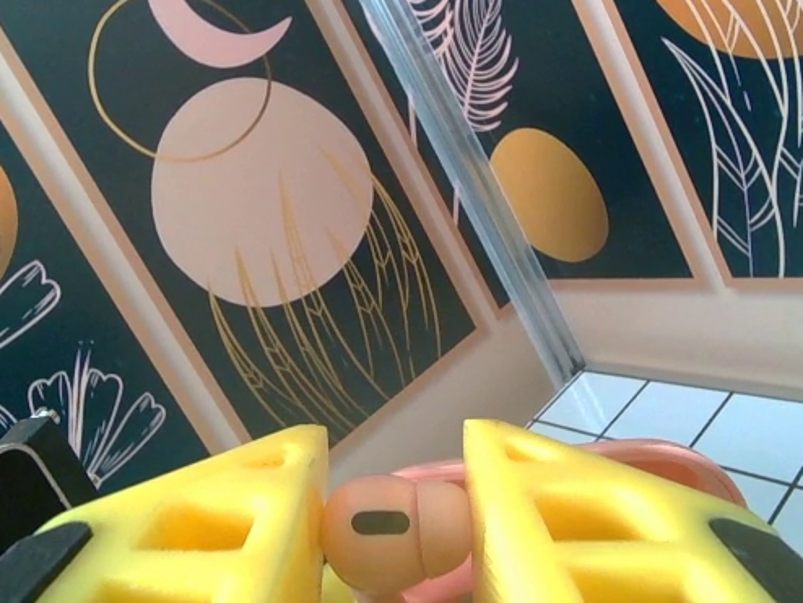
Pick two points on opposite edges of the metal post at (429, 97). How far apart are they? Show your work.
True span ~ 5.1 cm
Edges: (415, 105), (451, 87)
Span in the image = sqrt((451 - 415)**2 + (105 - 87)**2) = 40 px
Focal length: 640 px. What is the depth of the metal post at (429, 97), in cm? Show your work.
Depth = focal length * true span / span in the image = 640 * 5.1 / 40 = 81.6 cm
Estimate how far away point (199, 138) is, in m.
0.681
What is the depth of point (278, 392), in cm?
69.8
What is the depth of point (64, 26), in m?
0.624
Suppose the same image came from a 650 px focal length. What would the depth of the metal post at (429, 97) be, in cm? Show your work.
Depth = focal length * true span / span in the image = 650 * 5.1 / 40 = 82.9 cm
